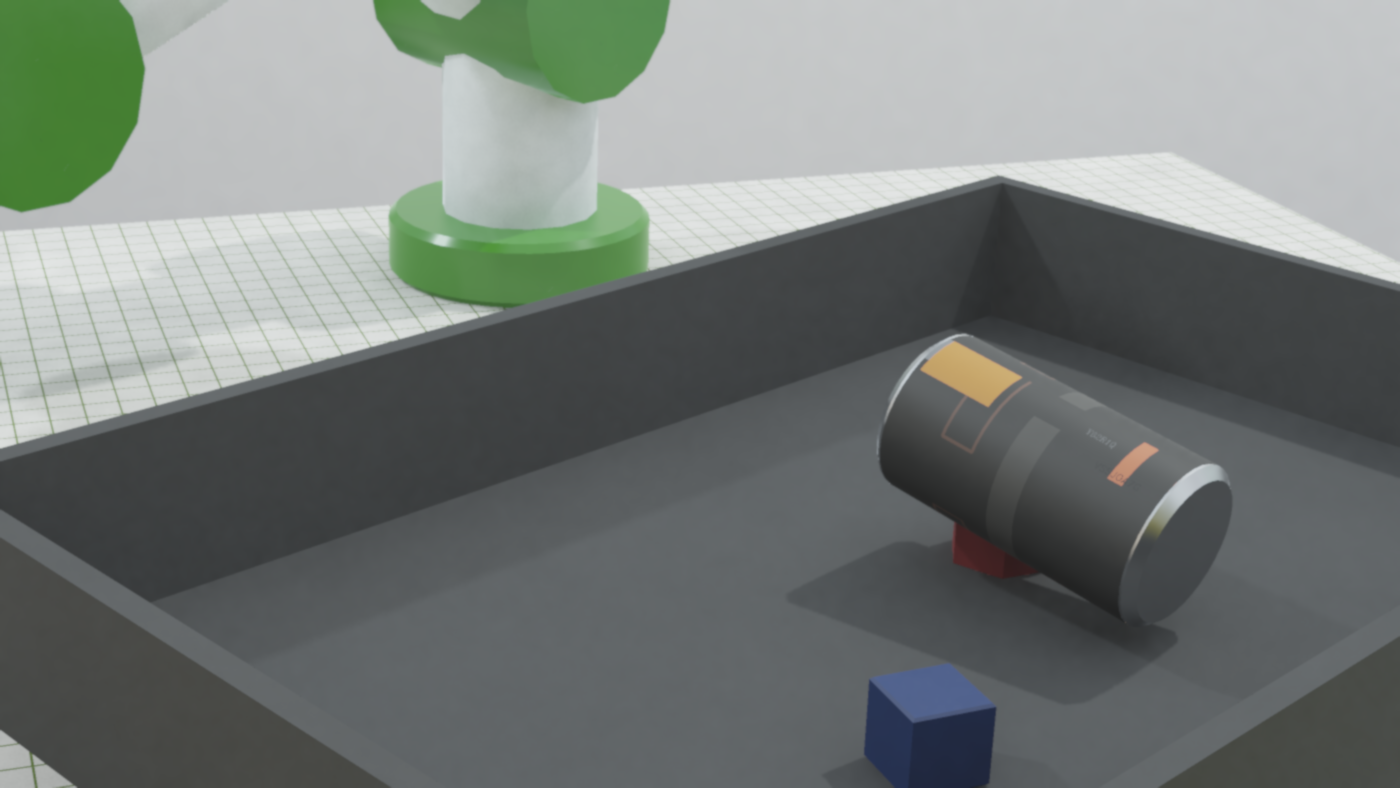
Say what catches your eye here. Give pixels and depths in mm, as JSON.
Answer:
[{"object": "can", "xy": [1055, 479], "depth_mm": 791}]

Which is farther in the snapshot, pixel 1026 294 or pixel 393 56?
pixel 393 56

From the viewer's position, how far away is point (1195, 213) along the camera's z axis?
1.357 metres

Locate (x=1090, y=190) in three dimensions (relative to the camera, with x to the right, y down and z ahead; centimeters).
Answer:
(24.8, -12.9, 139.7)

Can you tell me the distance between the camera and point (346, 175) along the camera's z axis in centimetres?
355.4

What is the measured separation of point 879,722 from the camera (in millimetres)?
717

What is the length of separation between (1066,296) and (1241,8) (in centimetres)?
281.7

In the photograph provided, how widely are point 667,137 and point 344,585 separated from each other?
2.850 meters

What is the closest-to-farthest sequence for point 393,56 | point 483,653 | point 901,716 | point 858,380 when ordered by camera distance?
point 901,716 < point 483,653 < point 858,380 < point 393,56

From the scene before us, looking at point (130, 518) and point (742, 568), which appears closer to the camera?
point (130, 518)

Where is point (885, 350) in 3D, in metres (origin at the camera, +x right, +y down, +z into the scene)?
(0.092, -0.022, 1.098)

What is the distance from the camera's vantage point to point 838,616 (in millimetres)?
826

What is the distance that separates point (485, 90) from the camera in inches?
44.70

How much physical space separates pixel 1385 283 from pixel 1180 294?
106 millimetres

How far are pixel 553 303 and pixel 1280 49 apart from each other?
312.1 centimetres

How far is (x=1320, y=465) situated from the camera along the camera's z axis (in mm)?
980

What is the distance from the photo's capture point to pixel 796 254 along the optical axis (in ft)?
3.370

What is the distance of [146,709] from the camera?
25.79 inches
